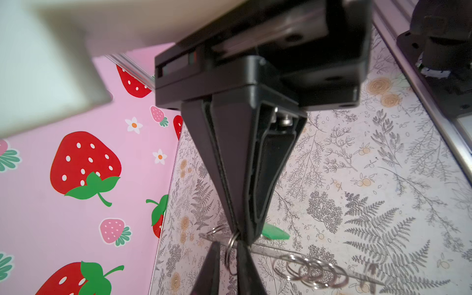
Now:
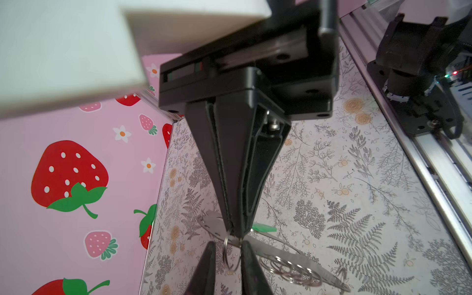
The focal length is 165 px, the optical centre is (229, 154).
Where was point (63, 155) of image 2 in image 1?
[78, 145]
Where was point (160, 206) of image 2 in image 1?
[171, 197]
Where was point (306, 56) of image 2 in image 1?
moved
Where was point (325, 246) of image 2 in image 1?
[342, 242]
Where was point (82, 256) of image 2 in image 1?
[98, 242]
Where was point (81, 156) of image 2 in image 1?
[95, 147]
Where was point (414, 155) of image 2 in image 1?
[455, 140]
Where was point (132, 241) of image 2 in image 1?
[145, 229]
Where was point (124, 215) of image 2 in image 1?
[137, 205]
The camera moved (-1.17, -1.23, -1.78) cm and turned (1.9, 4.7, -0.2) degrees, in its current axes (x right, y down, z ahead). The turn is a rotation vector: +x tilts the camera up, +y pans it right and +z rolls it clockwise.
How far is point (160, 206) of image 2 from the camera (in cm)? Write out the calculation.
In image 1: (171, 197)
Lens distortion: small
Corrected for the turn = (171, 197) rotated by (-1.9, -4.7, 0.2) degrees = (154, 204)
Shift in x = 154 − 160 = -6 px, too small to triangulate
Depth ≈ 62.4 cm
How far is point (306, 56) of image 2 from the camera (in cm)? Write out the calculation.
In image 1: it moved, so can't triangulate
Depth ≈ 7.0 cm
